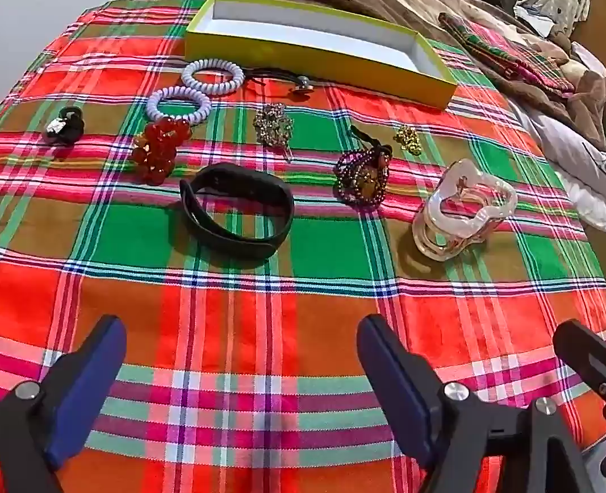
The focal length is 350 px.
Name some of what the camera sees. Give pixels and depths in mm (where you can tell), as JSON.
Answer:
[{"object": "black wristband", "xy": [237, 210], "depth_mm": 200}, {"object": "red bead bracelet", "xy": [161, 149]}, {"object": "silver chain", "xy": [274, 126]}, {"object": "plaid cloth", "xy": [245, 345], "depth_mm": 154}, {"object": "purple bead bracelet", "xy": [364, 171]}, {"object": "empty yellow box", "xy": [318, 46]}]

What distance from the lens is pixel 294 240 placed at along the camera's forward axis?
197mm

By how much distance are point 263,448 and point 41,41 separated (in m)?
1.061

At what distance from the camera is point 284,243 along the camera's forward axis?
0.636 ft

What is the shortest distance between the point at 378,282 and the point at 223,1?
1.268 feet

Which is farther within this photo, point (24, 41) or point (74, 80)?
point (24, 41)

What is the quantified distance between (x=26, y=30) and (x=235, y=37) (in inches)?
31.43

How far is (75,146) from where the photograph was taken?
0.655 feet

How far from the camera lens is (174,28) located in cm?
33.5

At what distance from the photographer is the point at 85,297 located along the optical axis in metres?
0.146

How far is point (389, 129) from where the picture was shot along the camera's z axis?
0.284 m

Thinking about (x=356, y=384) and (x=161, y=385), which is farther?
(x=356, y=384)

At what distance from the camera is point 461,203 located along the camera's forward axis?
249 mm

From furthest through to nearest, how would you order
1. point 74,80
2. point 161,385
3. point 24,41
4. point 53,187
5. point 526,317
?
point 24,41, point 74,80, point 526,317, point 53,187, point 161,385

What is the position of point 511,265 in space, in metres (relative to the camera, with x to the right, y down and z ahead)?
(0.156, 0.016, 0.226)

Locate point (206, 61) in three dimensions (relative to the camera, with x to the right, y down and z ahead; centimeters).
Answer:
(-8.2, -16.7, 27.6)

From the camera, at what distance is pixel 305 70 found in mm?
298

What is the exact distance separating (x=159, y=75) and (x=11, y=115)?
0.460 feet
